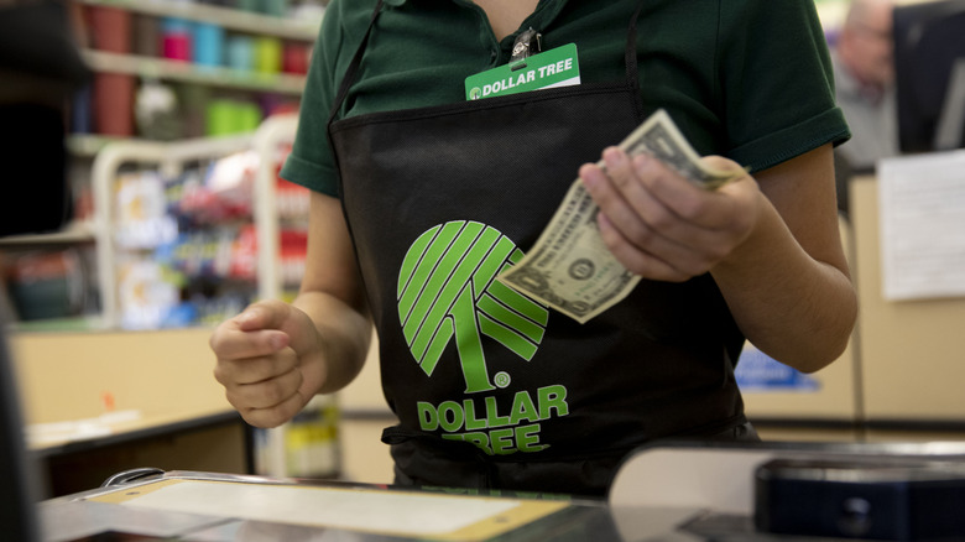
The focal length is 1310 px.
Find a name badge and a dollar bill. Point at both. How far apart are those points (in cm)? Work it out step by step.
Name badge: at (527, 74), depth: about 89.5 cm
Dollar bill: at (579, 238), depth: about 79.7 cm
Offset across the image: about 11.7 cm
Depth offset = 89.5 - 79.7 = 9.8 cm
Total distance = sqrt(offset across the image^2 + depth offset^2) = sqrt(11.7^2 + 9.8^2) = 15.3 cm
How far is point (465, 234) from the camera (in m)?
0.887
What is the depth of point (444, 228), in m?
0.891
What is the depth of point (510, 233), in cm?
88.0
